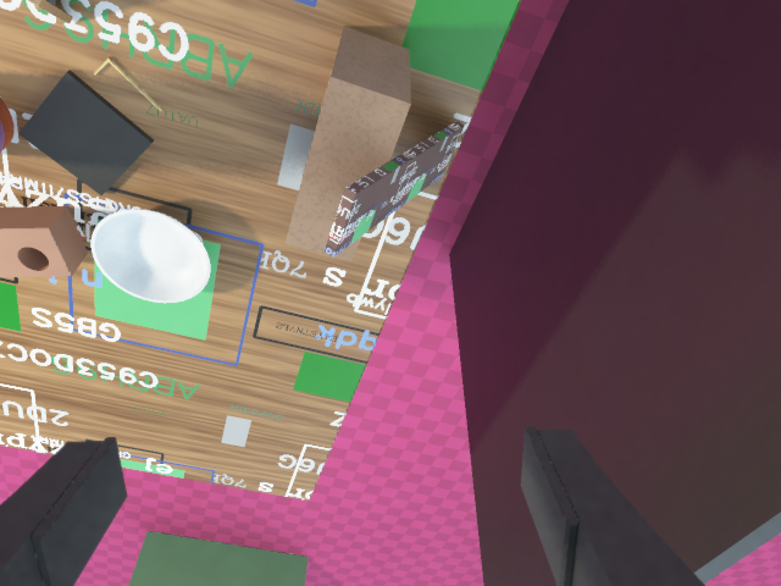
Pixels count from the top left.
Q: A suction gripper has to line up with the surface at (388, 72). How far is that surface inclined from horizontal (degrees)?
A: 90
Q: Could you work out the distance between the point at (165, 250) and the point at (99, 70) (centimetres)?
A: 16.2
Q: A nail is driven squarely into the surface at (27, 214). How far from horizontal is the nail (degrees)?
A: 0
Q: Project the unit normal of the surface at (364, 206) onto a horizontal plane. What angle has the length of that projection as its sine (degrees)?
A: 62
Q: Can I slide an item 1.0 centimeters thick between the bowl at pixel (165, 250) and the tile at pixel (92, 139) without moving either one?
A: yes
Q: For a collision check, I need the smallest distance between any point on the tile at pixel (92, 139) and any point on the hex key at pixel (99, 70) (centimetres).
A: 1.2
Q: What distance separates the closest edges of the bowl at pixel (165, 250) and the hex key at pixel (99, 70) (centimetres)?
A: 8.1
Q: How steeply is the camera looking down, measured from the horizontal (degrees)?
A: 50
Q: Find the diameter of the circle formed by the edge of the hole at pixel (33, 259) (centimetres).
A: 2.5
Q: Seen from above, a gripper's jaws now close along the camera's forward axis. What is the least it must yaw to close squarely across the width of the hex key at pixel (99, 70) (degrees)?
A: 53
